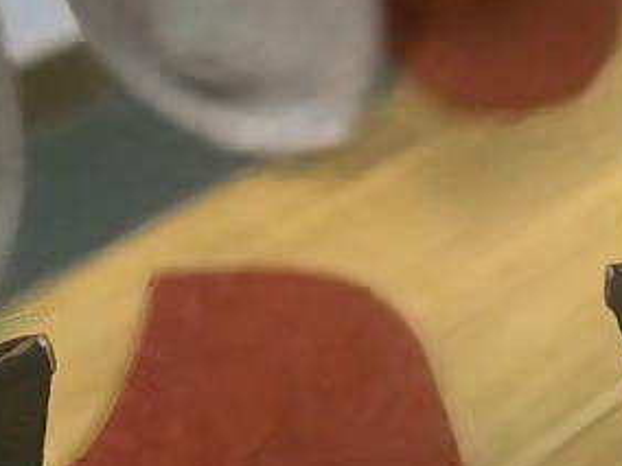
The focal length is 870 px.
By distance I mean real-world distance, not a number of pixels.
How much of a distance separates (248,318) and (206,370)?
0.069 feet

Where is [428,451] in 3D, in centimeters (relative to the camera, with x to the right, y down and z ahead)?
(3.0, 5.5, 21.8)

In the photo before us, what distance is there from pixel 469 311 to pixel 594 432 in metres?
0.045

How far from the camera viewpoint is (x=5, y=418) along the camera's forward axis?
0.291 ft

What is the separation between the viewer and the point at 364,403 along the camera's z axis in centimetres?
22.5

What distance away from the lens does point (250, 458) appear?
0.687ft

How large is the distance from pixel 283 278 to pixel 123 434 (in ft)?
0.217

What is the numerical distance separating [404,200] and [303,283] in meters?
0.041

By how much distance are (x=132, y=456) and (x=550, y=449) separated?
10.5 cm

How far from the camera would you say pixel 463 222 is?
0.257 metres

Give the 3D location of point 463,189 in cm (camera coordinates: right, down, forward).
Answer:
(4.6, -1.3, 26.4)

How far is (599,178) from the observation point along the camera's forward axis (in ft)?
0.877

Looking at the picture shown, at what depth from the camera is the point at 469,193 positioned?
26.3 centimetres

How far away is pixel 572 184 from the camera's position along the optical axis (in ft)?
0.870

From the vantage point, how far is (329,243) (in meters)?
0.252

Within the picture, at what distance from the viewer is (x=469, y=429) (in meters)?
0.222

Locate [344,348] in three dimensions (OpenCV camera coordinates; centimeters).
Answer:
(0.9, 3.1, 23.5)
